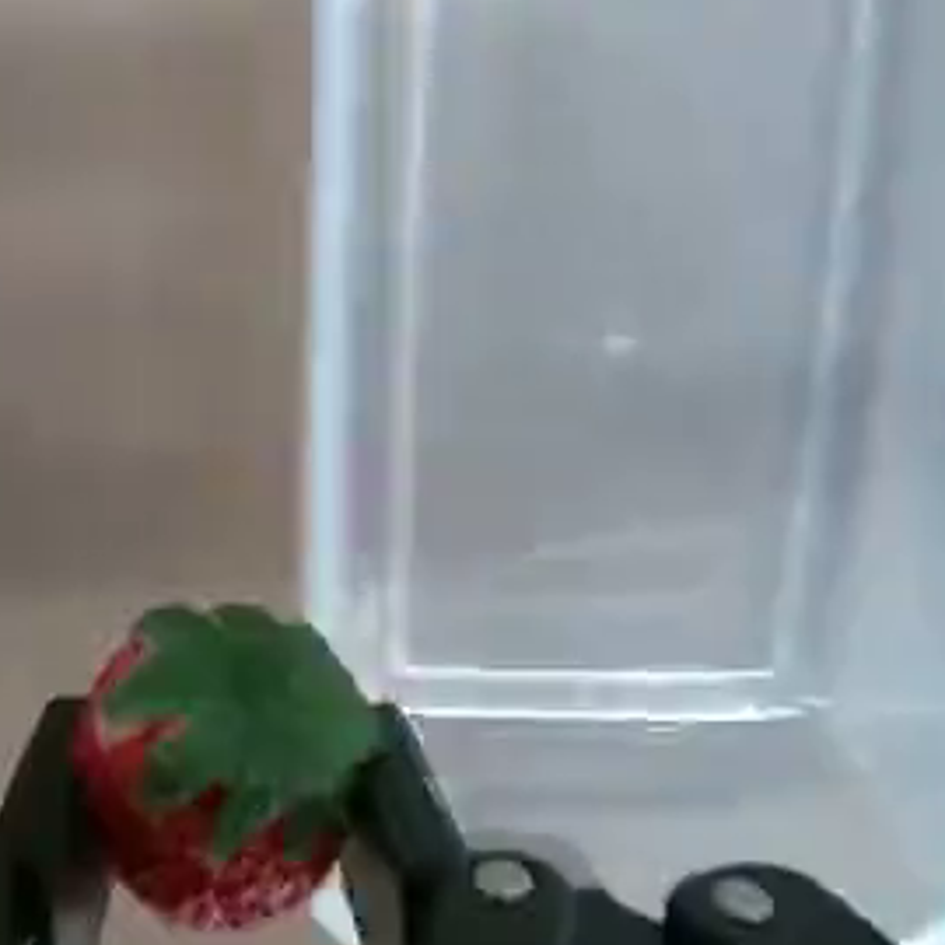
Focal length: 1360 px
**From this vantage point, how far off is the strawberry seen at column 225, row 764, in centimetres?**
The camera is 13.2 cm from the strawberry seen at column 225, row 764.

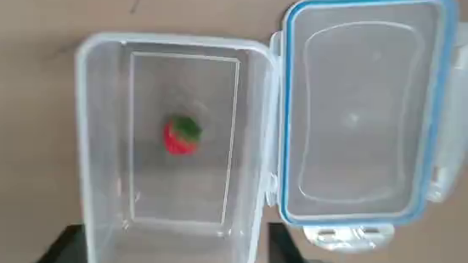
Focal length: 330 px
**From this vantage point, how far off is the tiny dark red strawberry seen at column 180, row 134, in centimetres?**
The camera is 27.9 cm from the tiny dark red strawberry seen at column 180, row 134.

